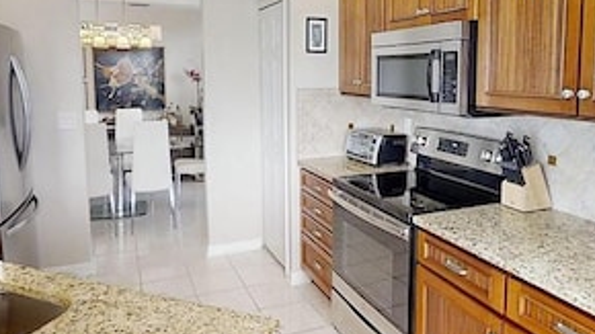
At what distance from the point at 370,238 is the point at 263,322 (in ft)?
4.22

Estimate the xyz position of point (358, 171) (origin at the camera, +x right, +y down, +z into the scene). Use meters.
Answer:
(0.38, 0.00, 2.97)

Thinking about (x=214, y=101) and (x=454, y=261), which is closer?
(x=454, y=261)

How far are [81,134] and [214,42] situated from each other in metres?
1.19

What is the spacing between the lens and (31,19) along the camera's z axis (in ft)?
10.8

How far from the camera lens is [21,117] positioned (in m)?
2.86

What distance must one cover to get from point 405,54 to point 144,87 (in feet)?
20.2

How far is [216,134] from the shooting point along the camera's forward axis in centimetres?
388

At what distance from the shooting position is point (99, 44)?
6.72 meters

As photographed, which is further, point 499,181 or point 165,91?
point 165,91

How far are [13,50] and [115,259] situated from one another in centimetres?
183

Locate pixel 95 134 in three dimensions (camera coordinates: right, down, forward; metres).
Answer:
(-1.89, -0.35, 4.60)

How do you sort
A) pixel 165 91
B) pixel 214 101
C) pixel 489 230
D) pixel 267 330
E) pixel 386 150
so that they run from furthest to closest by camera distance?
pixel 165 91 > pixel 214 101 > pixel 386 150 > pixel 489 230 > pixel 267 330

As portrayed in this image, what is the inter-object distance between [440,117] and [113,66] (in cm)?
612

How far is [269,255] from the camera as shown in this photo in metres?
4.06

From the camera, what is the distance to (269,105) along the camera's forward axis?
12.2ft

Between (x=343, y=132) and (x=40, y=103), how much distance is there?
7.05 feet

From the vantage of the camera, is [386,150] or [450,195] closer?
[450,195]

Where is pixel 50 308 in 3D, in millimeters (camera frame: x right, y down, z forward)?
(-649, 360, 1350)

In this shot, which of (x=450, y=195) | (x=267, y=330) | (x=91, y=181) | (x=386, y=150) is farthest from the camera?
(x=91, y=181)

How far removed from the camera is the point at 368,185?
258 cm

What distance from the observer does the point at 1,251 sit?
2571 mm

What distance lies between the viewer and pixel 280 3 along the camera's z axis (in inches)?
129
